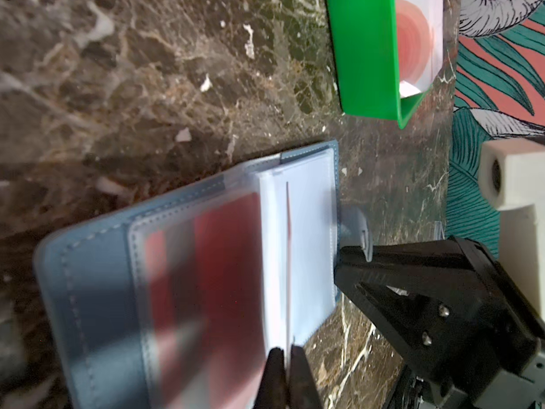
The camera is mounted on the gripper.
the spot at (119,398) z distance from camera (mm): 84
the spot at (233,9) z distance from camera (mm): 113
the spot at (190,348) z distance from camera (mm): 102
